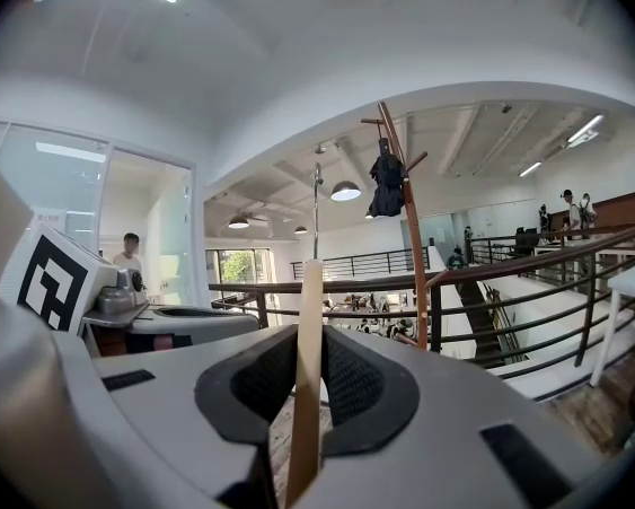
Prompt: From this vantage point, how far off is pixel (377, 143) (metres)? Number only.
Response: 3.54

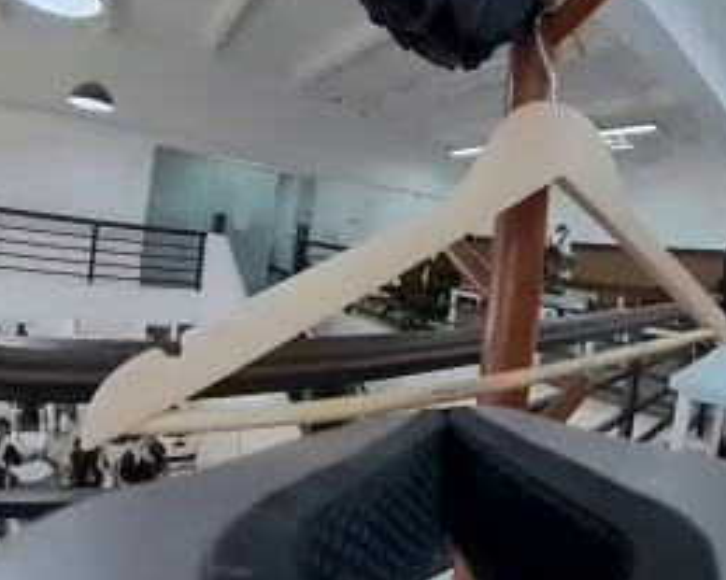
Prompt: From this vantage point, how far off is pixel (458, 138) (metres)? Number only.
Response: 5.94

